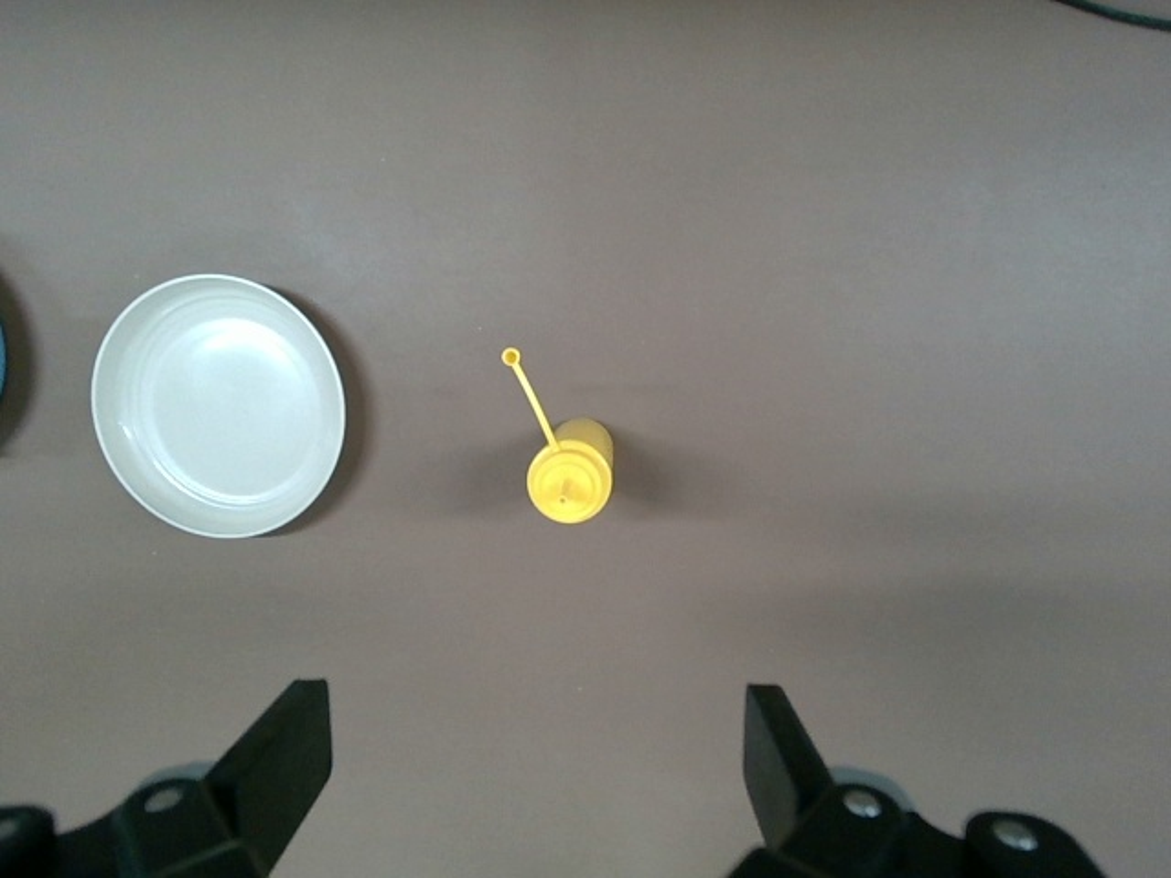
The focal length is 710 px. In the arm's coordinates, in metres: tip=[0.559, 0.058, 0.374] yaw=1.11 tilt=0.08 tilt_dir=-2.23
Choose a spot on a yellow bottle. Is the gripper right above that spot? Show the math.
Yellow bottle: pixel (571, 471)
Spot straight below the gripper: (599, 507)
Error right in the picture ≈ -0.014 m
Error up in the picture ≈ 0.022 m
Picture right, in the arm's axes = (cos(yaw), sin(yaw)) = (cos(1.11), sin(1.11)) = (0.445, 0.896)
Picture up, in the arm's axes = (-sin(yaw), cos(yaw)) = (-0.896, 0.445)
Move = error right × picture right + error up × picture up = -0.014 × (0.445, 0.896) + 0.022 × (-0.896, 0.445) = (-0.026, -0.003) m
Goal = tip + move = (0.559, 0.058) + (-0.026, -0.003) = (0.533, 0.055) m
Length of the move = √((-0.026)² + (-0.003)²) = 0.026 m
Lined up (within 0.02 m)? 0.026 ≥ 0.02, so no
